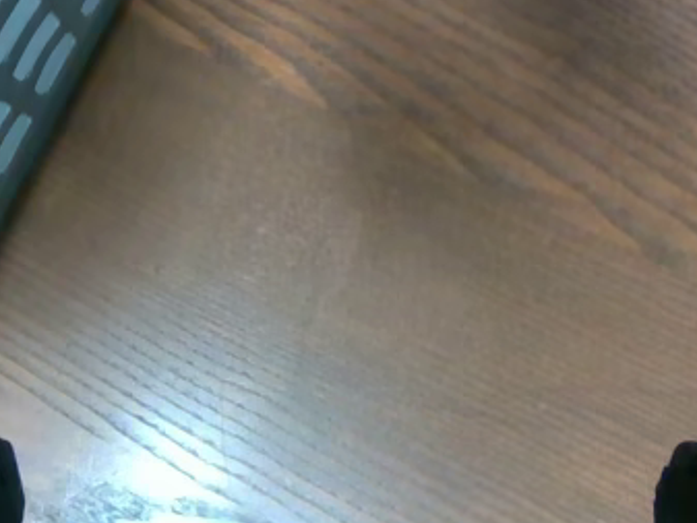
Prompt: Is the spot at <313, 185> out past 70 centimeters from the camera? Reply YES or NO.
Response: NO

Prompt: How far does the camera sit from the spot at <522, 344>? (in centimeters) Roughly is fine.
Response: The camera is 31 centimeters from the spot at <522, 344>.

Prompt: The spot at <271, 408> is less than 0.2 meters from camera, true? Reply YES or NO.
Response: NO

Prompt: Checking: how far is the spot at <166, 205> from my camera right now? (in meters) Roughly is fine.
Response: About 0.31 meters.

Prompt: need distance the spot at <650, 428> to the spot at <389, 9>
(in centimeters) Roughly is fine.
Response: I get 23 centimeters.

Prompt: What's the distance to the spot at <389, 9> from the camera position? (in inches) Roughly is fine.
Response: It's 12 inches away.

